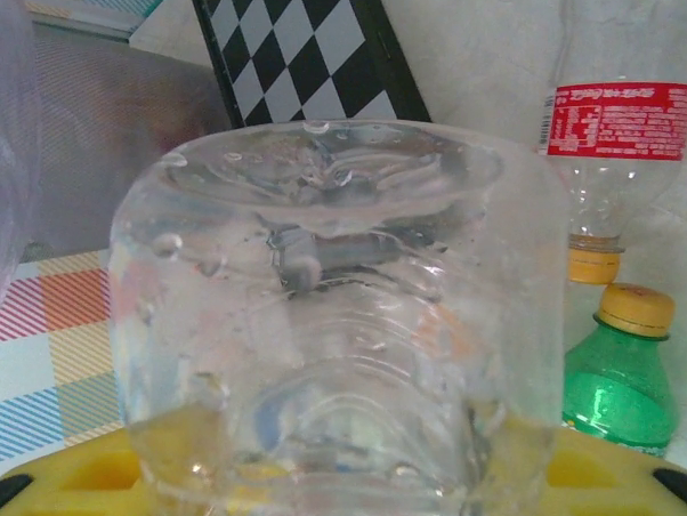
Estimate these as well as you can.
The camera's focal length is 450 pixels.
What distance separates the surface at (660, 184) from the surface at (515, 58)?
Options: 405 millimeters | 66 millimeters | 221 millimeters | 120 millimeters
120 millimeters

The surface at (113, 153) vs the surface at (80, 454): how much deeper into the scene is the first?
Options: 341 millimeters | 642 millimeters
341 millimeters

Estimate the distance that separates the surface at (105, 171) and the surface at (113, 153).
19 millimeters

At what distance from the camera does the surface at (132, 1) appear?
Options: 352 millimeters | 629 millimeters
629 millimeters

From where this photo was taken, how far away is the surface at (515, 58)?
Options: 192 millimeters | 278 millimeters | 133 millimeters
278 millimeters

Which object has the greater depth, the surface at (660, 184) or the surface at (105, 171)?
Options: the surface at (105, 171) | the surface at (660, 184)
the surface at (105, 171)

